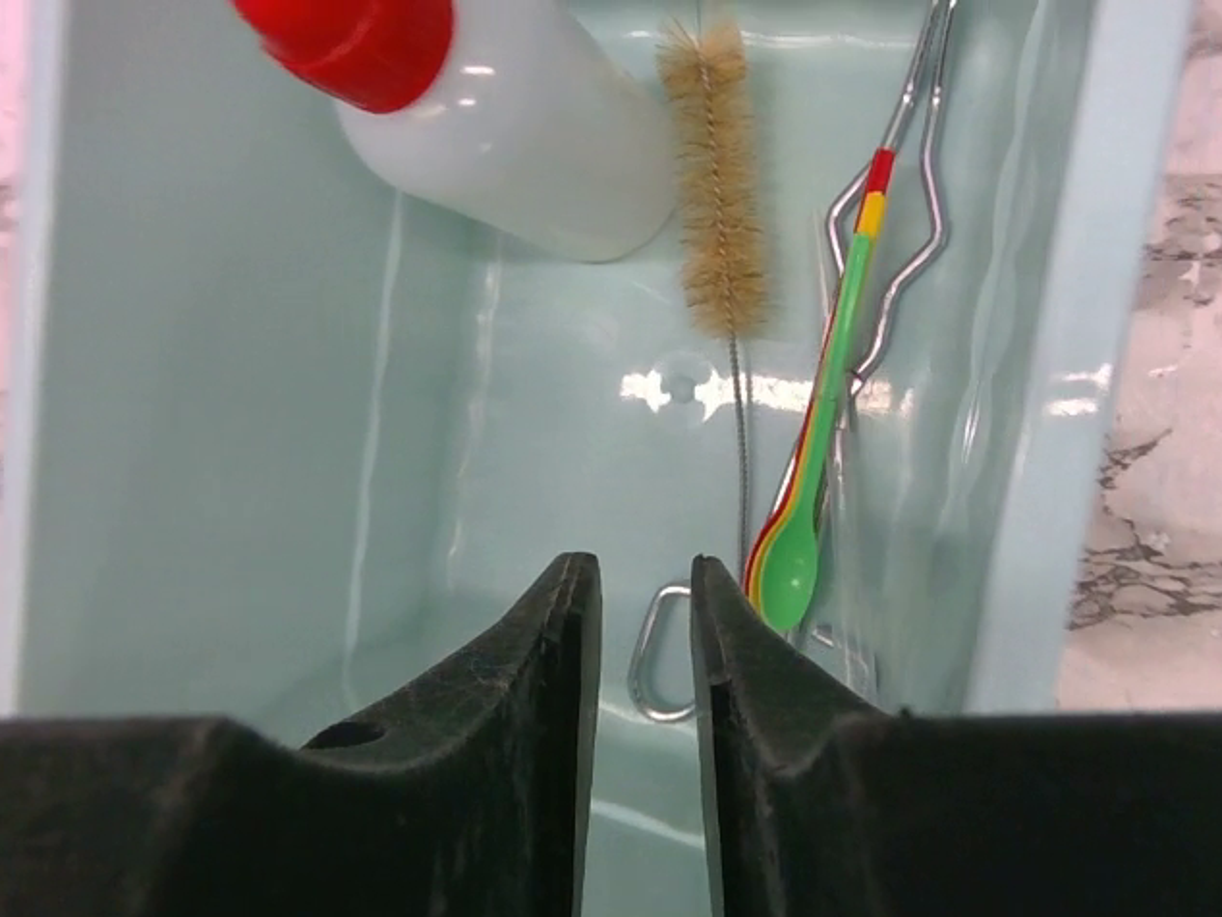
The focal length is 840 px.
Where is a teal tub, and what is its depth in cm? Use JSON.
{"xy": [358, 406], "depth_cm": 26.3}
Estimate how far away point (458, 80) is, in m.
0.18
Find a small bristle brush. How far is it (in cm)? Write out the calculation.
Position in the image: (699, 62)
Opposite edges: (684, 291), (765, 281)
Apparent size = √((765 - 684)² + (291 - 281)²) = 82 px
Actual size ≈ 2.5 cm
Depth = focal length · actual size / apparent size = 840 · 2.5 / 82 = 25.6 cm
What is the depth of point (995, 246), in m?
0.24
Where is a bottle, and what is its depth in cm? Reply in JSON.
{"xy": [506, 126], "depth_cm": 18.9}
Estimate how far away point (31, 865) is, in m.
0.03
